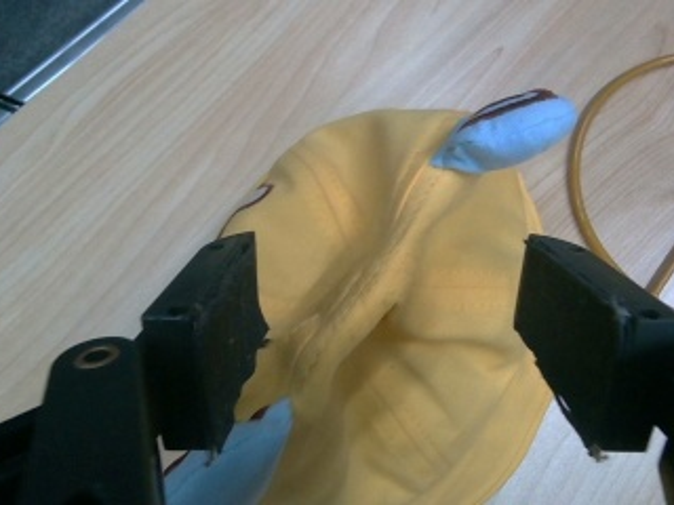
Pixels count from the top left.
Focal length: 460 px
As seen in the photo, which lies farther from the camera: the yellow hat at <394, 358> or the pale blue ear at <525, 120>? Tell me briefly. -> It would be the yellow hat.
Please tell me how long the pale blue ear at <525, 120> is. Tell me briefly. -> Maybe 39 millimetres.
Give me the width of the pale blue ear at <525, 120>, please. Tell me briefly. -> Just about 17 millimetres.
